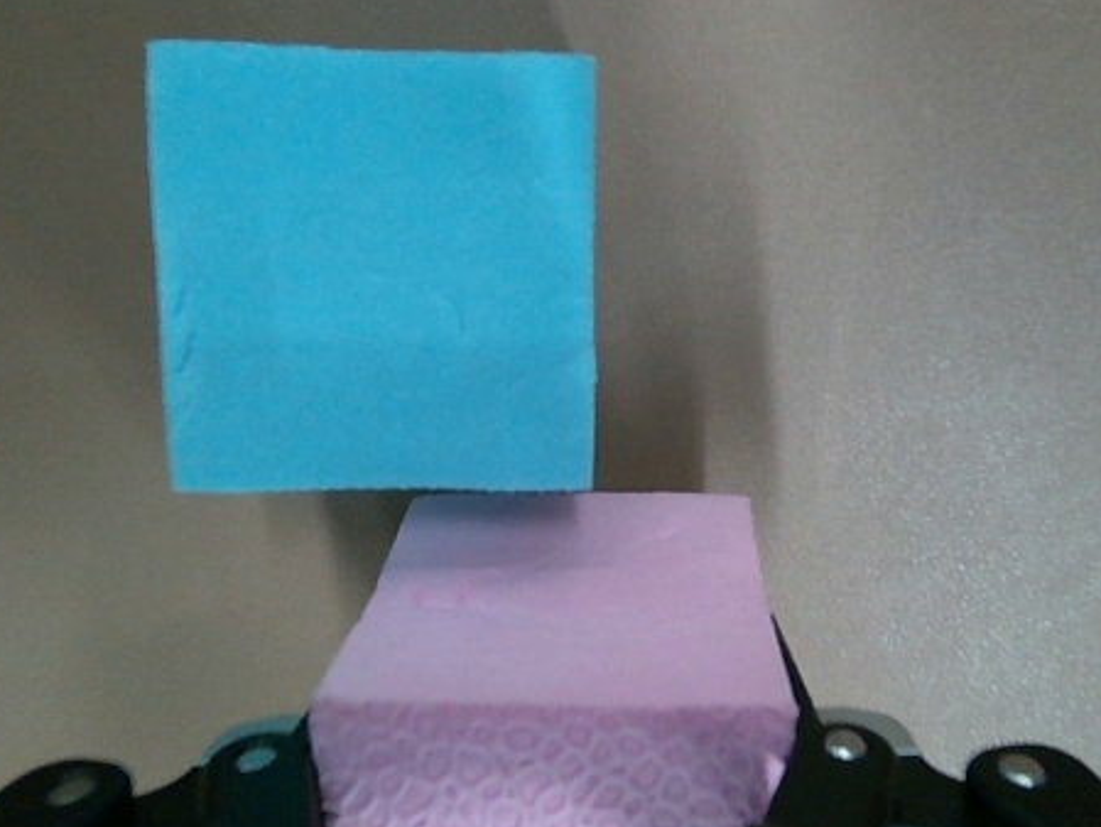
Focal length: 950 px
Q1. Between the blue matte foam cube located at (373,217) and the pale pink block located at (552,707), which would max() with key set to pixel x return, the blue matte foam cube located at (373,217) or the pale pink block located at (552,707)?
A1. the pale pink block

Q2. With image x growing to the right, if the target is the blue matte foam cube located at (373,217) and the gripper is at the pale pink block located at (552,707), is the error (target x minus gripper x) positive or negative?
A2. negative

